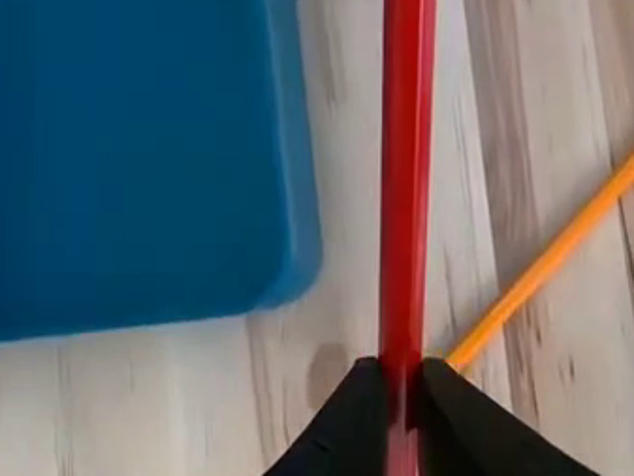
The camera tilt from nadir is 17 degrees.
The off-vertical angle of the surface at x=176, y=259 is 89 degrees.
